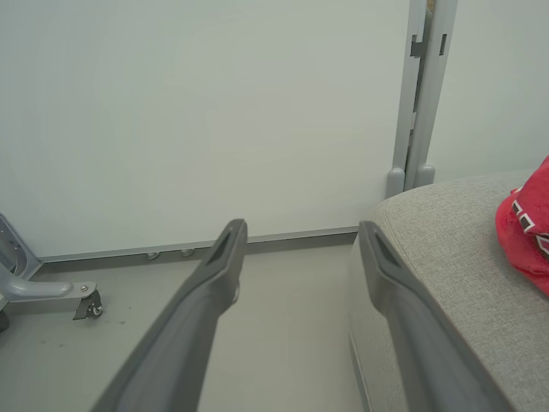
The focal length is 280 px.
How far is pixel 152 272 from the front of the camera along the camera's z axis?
778 millimetres

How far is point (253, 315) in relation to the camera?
0.62 m

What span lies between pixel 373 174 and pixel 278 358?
1.421 feet

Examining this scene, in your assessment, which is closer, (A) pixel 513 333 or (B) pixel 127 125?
(A) pixel 513 333

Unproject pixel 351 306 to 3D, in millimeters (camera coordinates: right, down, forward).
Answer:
(116, 151, 411)

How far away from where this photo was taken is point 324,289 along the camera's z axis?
2.127ft

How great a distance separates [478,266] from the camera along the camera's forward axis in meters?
0.23

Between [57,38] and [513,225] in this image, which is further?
[57,38]

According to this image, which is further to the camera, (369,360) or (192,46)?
(192,46)

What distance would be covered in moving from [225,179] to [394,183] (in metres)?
0.39

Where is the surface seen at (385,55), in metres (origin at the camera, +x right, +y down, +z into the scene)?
(0.204, -0.278, 0.497)

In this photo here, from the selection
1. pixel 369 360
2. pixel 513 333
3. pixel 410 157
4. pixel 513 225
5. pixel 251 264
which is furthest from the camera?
pixel 251 264

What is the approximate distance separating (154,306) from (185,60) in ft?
1.79

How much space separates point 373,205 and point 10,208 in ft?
2.85

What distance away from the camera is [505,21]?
0.46m

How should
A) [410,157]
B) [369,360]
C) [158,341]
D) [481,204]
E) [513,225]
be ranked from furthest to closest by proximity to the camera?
1. [410,157]
2. [369,360]
3. [481,204]
4. [513,225]
5. [158,341]

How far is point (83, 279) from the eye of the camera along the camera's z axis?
2.580ft

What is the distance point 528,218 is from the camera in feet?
0.60

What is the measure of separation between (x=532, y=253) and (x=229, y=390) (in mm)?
504

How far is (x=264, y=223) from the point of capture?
2.304 feet

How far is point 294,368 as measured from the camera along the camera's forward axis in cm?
51.3

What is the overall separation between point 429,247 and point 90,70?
2.029 ft

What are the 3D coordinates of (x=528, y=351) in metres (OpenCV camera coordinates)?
(0.172, 0.099, 0.173)
